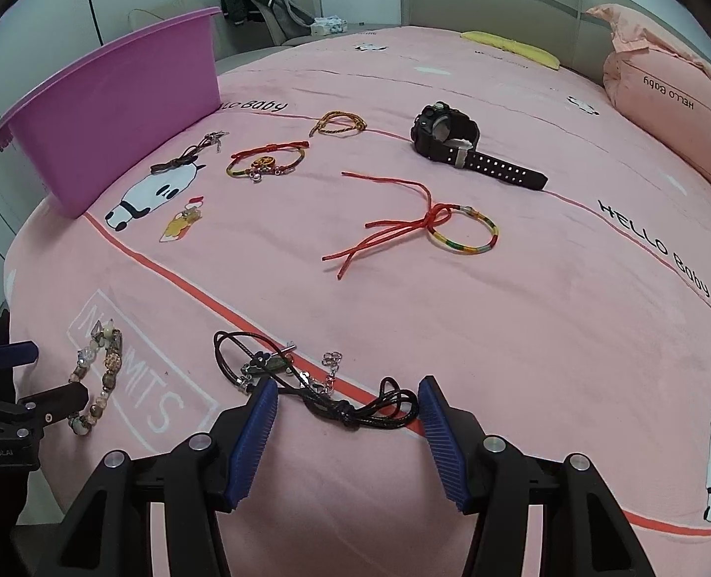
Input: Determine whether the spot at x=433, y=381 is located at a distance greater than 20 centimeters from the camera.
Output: no
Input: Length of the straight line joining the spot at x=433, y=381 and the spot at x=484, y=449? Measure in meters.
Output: about 0.046 meters
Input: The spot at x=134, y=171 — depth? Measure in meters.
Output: about 0.289 meters
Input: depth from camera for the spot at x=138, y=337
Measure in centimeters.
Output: about 14.9 centimeters
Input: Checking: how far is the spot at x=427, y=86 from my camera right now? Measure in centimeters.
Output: about 41.8 centimeters
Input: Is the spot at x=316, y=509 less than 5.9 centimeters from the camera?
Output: no
